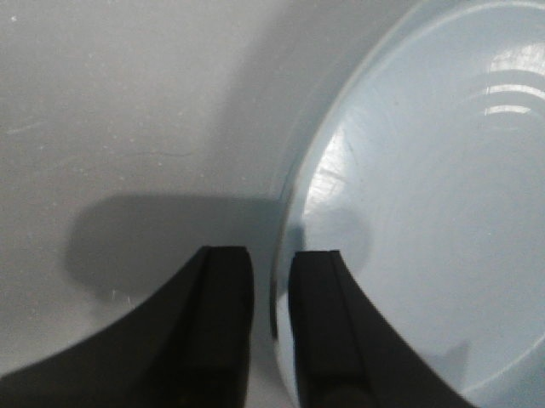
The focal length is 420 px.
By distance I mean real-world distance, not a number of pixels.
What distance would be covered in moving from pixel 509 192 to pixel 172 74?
0.13 metres

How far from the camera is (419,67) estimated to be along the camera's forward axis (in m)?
0.13

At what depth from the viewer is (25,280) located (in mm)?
107

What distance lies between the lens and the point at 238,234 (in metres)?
0.13

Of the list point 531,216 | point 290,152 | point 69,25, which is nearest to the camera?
point 69,25

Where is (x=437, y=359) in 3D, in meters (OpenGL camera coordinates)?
(0.064, -0.067, -0.163)

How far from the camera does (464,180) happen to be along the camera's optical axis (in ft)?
0.48

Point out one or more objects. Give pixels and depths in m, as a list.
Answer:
- plate (426, 213): 0.144 m

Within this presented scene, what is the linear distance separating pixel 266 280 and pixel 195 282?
4.3cm

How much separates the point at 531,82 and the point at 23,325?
173mm

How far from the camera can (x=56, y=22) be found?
0.09 m

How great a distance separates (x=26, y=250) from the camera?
0.344 ft

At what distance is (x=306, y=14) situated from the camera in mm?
115

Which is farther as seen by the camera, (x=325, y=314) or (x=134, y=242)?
(x=134, y=242)

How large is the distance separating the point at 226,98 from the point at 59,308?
0.07 m

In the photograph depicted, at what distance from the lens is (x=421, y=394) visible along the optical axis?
0.215 ft

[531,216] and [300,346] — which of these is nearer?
[300,346]

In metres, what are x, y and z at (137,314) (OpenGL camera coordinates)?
(-0.026, -0.025, -0.082)
